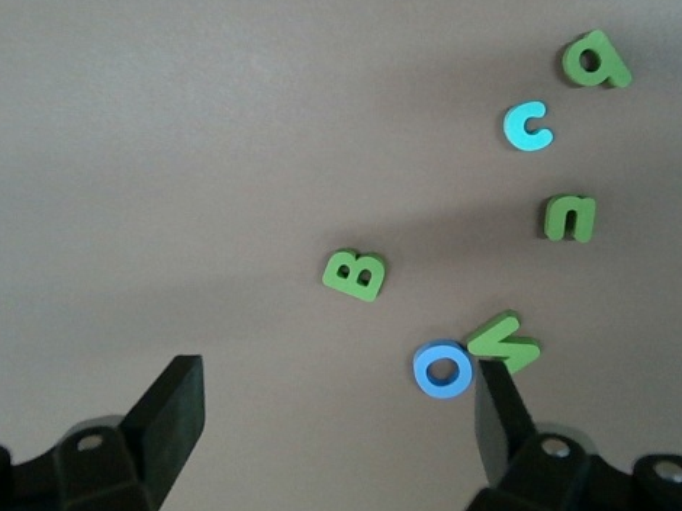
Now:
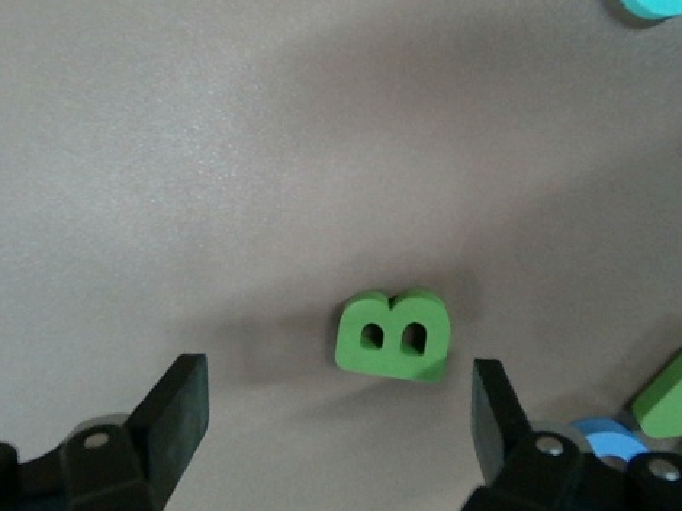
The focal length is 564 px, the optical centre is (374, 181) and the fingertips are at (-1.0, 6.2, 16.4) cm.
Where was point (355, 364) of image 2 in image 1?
[332, 283]
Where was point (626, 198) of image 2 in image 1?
[487, 231]
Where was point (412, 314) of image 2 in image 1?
[366, 265]
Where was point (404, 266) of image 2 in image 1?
[368, 240]
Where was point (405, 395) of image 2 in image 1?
[354, 305]
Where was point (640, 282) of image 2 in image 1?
[485, 276]
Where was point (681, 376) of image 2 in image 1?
[492, 326]
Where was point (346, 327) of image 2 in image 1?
[331, 264]
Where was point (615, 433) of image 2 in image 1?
[455, 348]
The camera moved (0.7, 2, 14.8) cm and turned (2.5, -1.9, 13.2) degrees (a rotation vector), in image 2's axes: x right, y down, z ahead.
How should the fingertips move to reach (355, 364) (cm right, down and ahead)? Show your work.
Same point in image 1: (332, 283)
Lens distortion: small
Without the rotation = (332, 283) rotated by (-2.5, 1.9, -13.2) degrees = (378, 313)
Disparity in y = 313 − 364 = -51 px
Pixels from centre = 313 − 181 = 132 px
Depth = (focal length × move down − pixels from centre × move ahead) / disparity = (564 × 2 − 132 × 14.8) / (-51) = (1128 − 1953.6) / (-51) = -825.6 / (-51) = 16.2 cm
Right of the camera = (x − centre x) × depth / focal length = (355 − 374) × 16.2 / 564 = -0.5 cm
Down from the camera = (y − centre y) × depth / focal length = (364 − 181) × 16.2 / 564 = 5.3 cm
Offset = (right, down, depth) − fingertips = (-0.5, 5.3, 16.2) − (-1.0, 6.2, 16.4) = (0.5, -0.9, -0.2) cm
Would the fingertips close on that exact spot? maybe
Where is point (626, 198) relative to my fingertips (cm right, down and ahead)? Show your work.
Same point in image 1: (487, 231)
Lens distortion: small
Without the rotation = (487, 231) rotated by (-2.5, 1.9, -13.2) degrees = (518, 227)
Disparity in x = 518 − 626 = -108 px
Pixels from centre = 518 − 374 = 144 px
Depth = (focal length × move right − pixels from centre × move ahead) / disparity = (564 × 0.7 − 144 × 14.8) / (-108) = (394.8 − 2131.2) / (-108) = -1736.4 / (-108) = 16.1 cm
Right of the camera = (x − centre x) × depth / focal length = (626 − 374) × 16.1 / 564 = 7.2 cm
Down from the camera = (y − centre y) × depth / focal length = (198 − 181) × 16.1 / 564 = 0.5 cm
Offset = (right, down, depth) − fingertips = (7.2, 0.5, 16.1) − (-1.0, 6.2, 16.4) = (8.2, -5.7, -0.3) cm
Would the fingertips close on that exact spot? no
